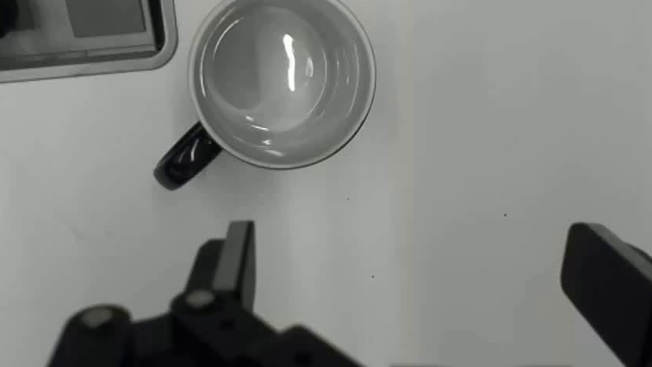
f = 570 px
<question>depth from camera for the glossy black loop handle at x=186, y=157
Answer in cm.</question>
<answer>26 centimeters.</answer>
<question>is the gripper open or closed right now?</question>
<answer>The gripper is open.</answer>
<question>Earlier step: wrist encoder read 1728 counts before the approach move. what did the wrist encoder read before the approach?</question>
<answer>It read 1728 counts.</answer>
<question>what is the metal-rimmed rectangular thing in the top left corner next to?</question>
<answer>It's next to the cup, on the pale surface.</answer>
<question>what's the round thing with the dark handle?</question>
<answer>A cup.</answer>
